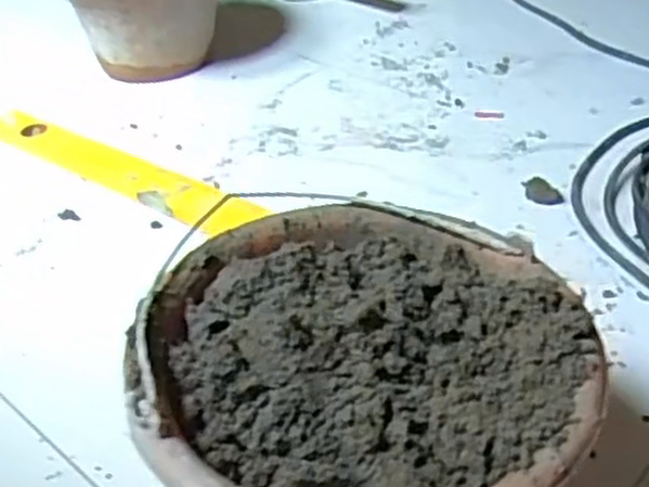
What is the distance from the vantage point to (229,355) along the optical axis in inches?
17.98

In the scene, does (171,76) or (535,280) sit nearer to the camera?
(535,280)

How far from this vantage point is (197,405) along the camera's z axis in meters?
0.449

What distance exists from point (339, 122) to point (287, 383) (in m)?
0.602

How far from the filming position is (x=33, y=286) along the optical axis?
793 mm

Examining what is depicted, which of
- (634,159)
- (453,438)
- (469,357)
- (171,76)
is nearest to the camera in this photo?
(453,438)

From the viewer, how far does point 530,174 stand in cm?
89.6

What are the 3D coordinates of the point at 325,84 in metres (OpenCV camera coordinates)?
(0.001, -0.209, 1.090)

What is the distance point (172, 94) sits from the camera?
106.8 centimetres

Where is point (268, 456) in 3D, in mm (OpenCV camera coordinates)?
(-29, 109, 429)

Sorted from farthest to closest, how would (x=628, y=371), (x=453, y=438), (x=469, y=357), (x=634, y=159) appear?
(x=634, y=159)
(x=628, y=371)
(x=469, y=357)
(x=453, y=438)

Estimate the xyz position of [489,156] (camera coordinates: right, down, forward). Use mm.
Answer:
(182, -96, 927)

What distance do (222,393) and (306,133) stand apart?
57.3 centimetres

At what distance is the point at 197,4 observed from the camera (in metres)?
1.092

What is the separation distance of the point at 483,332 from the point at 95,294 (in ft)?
1.404

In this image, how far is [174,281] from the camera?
1.670 ft

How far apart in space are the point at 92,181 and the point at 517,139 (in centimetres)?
48.0

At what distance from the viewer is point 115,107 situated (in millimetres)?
1066

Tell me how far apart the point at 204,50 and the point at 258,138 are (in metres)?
0.215

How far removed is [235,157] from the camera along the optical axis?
96.2 centimetres

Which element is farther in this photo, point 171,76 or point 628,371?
point 171,76

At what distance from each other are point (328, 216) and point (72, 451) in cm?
26.7
